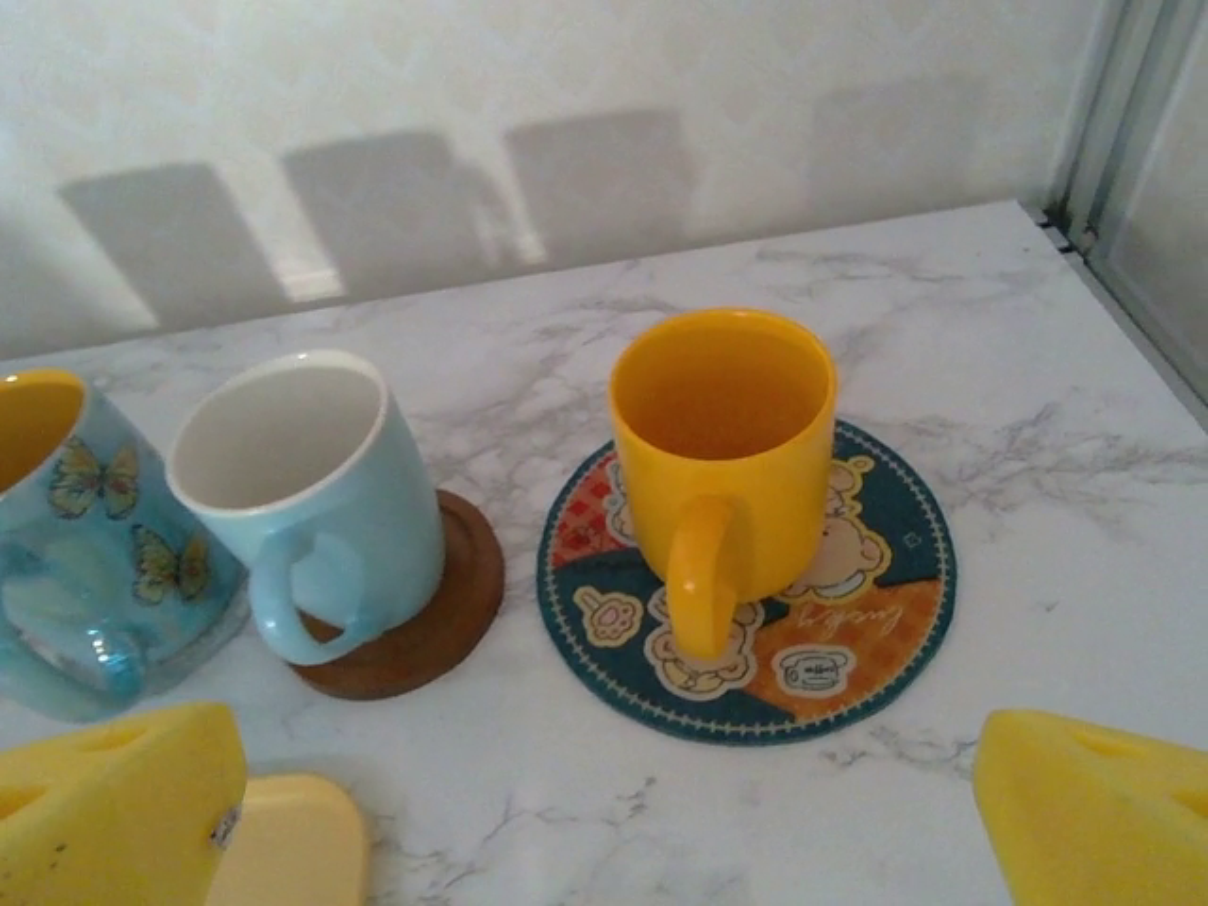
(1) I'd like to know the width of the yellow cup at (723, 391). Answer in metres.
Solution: Around 0.074 metres, I'd say.
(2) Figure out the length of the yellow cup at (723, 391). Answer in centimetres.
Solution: It measures roughly 11.4 centimetres.
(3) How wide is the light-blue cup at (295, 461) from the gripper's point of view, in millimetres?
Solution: Approximately 74 millimetres.
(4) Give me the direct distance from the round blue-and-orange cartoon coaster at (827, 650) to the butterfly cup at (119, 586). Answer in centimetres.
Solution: approx 28.3 centimetres
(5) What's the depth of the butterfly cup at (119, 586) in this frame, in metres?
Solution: Approximately 0.294 metres.
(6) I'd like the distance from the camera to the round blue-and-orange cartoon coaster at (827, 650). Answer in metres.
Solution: 0.293 metres or so.
